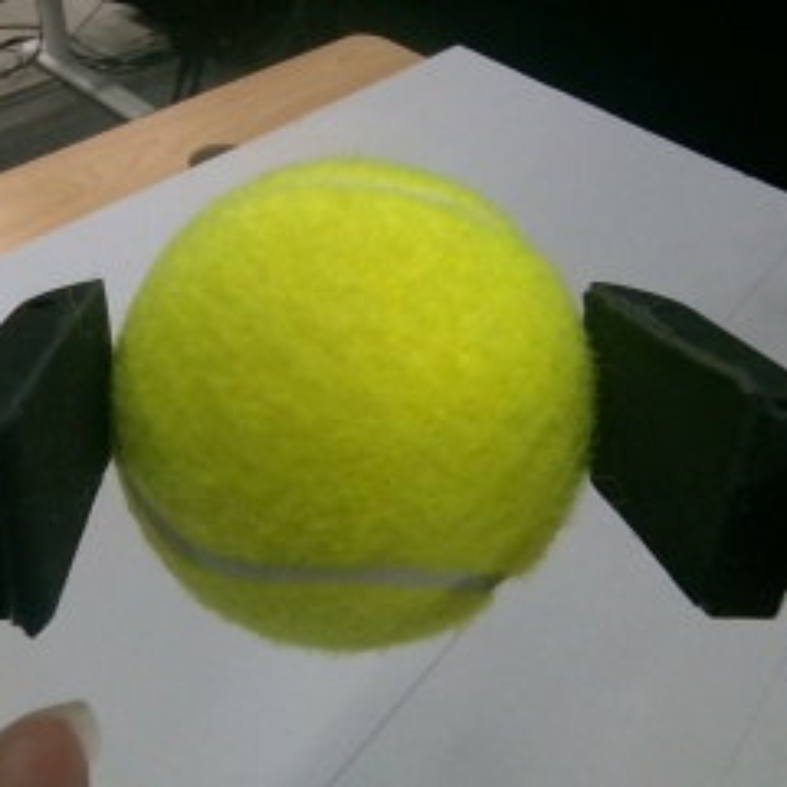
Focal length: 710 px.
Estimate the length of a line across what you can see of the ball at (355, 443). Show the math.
True size ≈ 5.5 cm
Endpoints: (355, 159), (355, 647)
Size in pixels = 647 - 159 = 488 px
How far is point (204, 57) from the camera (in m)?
2.020
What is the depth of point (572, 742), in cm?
23.9
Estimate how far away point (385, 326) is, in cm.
6.6
